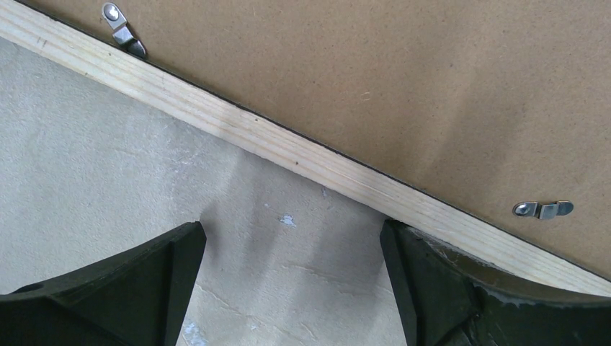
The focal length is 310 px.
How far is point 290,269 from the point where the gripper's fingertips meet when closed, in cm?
2.5

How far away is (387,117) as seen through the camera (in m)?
0.13

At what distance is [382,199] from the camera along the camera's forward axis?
128mm

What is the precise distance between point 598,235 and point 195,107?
0.19m

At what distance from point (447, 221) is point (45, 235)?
0.19 m

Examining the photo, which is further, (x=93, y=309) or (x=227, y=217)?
(x=227, y=217)

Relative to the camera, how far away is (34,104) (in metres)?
0.14

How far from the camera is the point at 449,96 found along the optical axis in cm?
12.9

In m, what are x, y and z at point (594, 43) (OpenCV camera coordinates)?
(0.115, -0.053, 0.124)

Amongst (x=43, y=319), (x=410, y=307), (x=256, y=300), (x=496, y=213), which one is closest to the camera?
(x=43, y=319)

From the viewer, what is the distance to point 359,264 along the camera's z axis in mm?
156

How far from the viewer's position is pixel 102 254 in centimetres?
15.7

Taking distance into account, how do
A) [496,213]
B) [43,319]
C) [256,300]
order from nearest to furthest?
[43,319] → [496,213] → [256,300]

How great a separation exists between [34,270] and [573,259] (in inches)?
10.56

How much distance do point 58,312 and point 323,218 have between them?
0.346 ft

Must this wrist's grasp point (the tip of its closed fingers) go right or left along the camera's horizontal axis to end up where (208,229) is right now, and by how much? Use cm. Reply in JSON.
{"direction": "left", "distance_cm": 4.2}

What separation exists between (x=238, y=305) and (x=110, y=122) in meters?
0.11

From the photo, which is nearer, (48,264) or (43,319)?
(43,319)

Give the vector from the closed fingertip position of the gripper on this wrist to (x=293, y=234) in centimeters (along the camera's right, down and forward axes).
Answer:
(0.0, 0.4, 0.5)

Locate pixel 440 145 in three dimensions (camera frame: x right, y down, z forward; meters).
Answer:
(0.056, -0.013, 0.133)

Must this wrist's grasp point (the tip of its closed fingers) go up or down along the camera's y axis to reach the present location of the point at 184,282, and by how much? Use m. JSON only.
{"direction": "down", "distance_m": 0.019}

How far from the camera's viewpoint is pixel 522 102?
12.9 cm

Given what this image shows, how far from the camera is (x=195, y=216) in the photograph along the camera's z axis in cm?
15.1

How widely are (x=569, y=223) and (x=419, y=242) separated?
0.09 metres

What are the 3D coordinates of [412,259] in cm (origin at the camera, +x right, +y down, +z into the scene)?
(3.9, 3.1, 11.7)

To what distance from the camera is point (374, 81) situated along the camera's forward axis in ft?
0.42

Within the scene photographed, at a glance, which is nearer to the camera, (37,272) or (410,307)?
(410,307)
